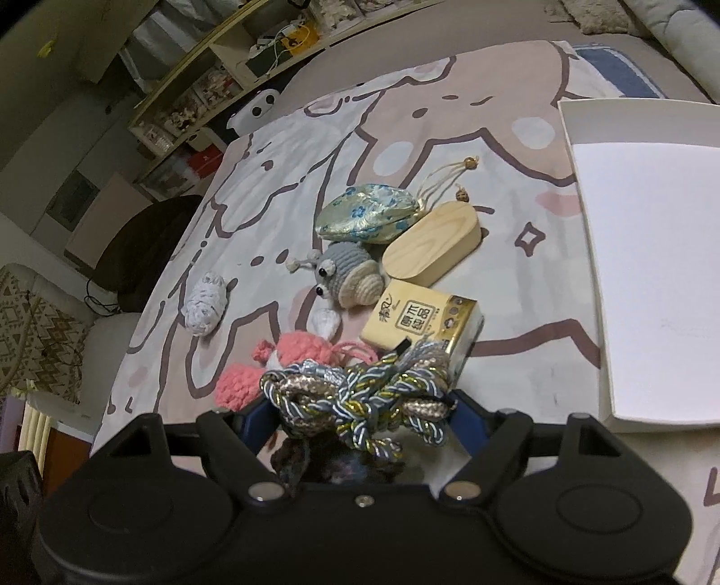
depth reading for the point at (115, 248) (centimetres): 102
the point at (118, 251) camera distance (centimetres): 101
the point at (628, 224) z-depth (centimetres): 19
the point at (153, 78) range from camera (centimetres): 118
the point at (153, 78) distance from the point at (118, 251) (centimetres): 103
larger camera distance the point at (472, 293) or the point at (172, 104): point at (172, 104)
